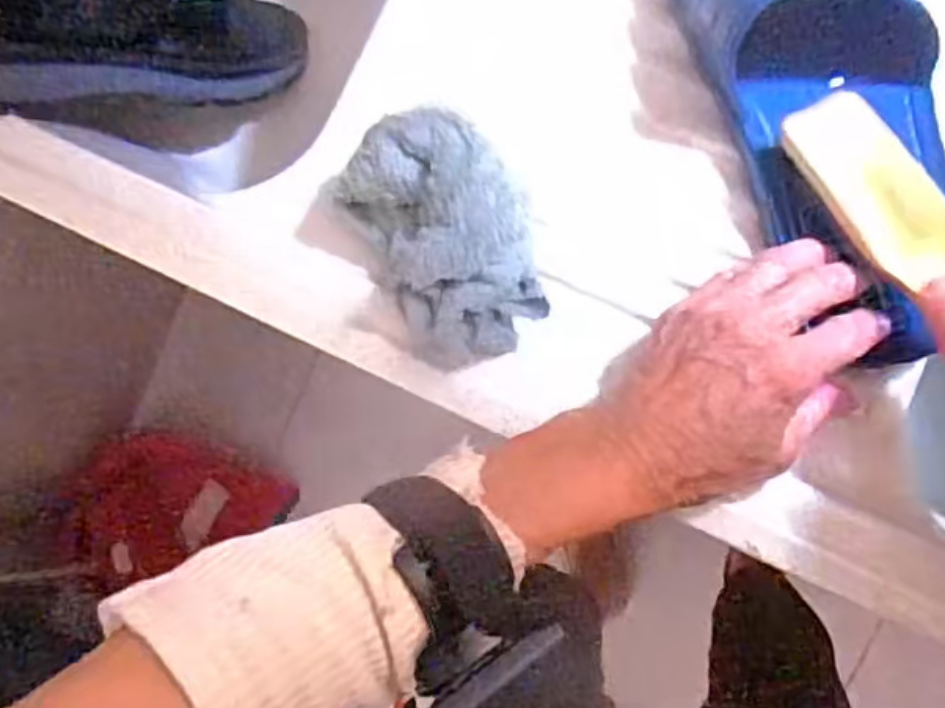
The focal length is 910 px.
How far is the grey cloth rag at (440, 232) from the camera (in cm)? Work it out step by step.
Edge pixels: (383, 117), (516, 350)
True size ≈ 11.7 cm
Apparent size = √((516 - 383)² + (350 - 117)²) = 268 px
Distance = focal length · true size / apparent size = 910 · 11.7 / 268 = 39.7 cm
